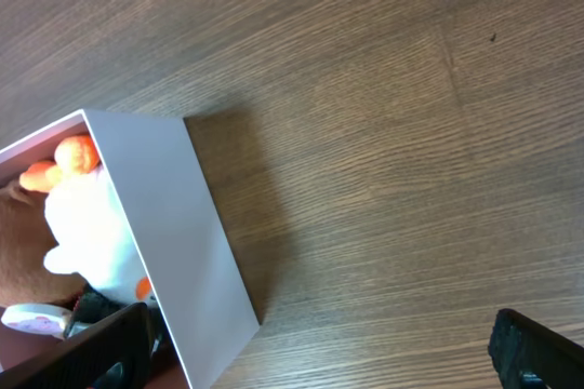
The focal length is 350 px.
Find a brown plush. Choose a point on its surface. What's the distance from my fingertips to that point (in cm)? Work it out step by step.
Where the fingertips would meet: at (327, 322), depth ≈ 9.5 cm
Brown plush: at (20, 239), depth ≈ 25.9 cm
Ahead = object depth - fingertip depth = 25.9 - 9.5 = 16.4 cm
Right of the fingertips ≈ -22.9 cm
Down from the fingertips ≈ 0.0 cm
Distance = sqrt(ahead^2 + right^2 + down^2) = sqrt(16.4^2 + (-22.9)^2 + 0.0^2) = 28.2 cm
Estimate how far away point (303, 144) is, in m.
0.268
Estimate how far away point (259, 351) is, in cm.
30.5
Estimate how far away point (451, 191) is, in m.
0.247
